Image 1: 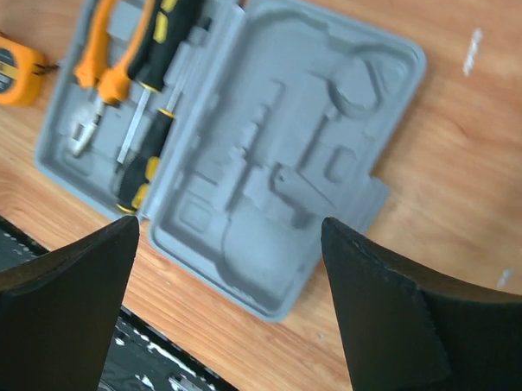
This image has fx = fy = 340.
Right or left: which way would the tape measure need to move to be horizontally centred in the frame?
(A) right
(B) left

A

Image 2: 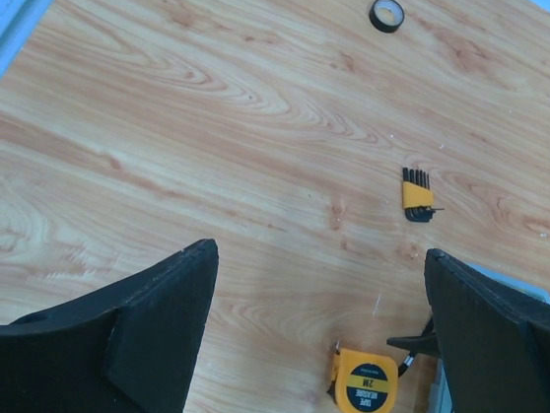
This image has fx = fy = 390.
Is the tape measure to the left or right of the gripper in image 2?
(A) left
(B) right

B

